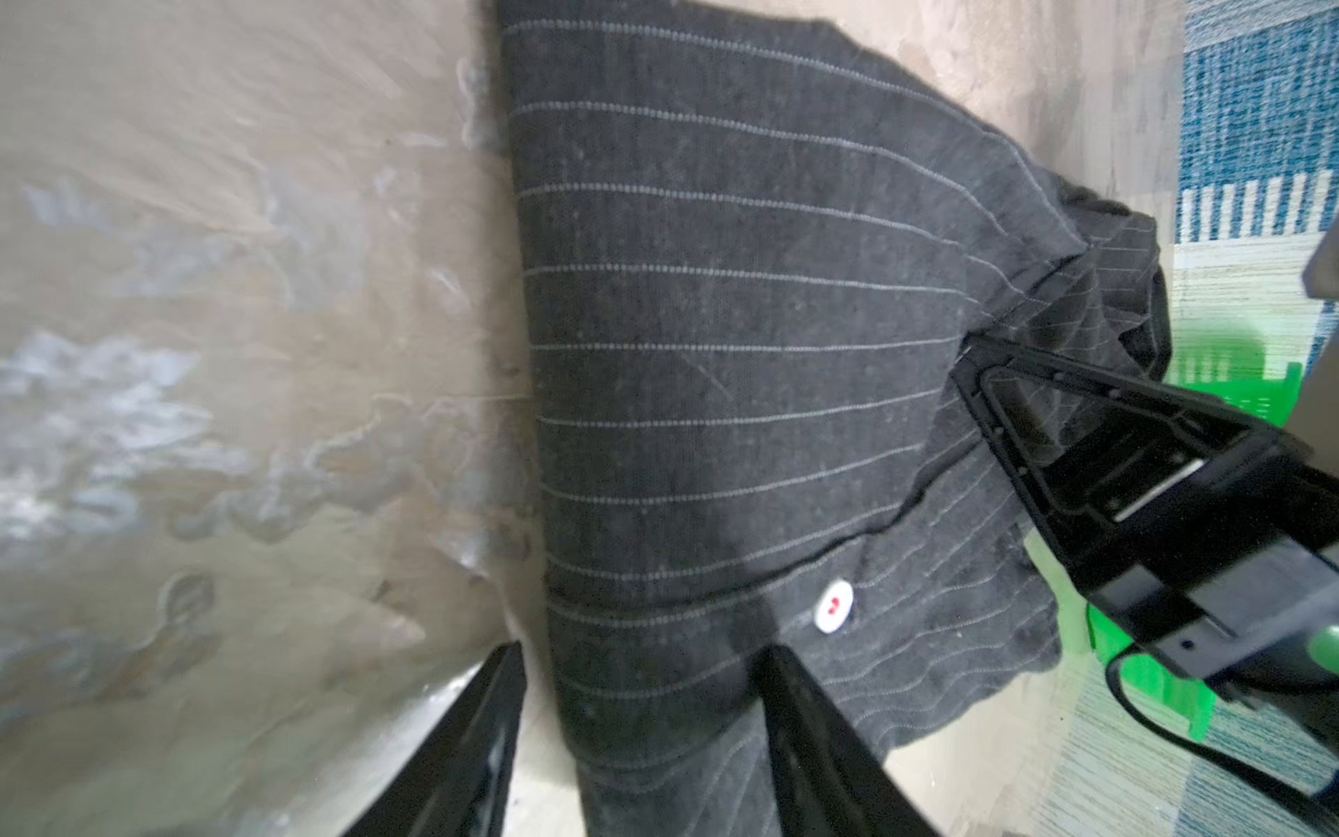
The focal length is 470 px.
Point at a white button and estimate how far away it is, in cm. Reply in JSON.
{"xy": [833, 607], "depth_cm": 12.0}
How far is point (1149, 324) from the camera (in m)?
0.269
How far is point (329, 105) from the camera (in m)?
0.071
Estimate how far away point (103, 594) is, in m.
0.065
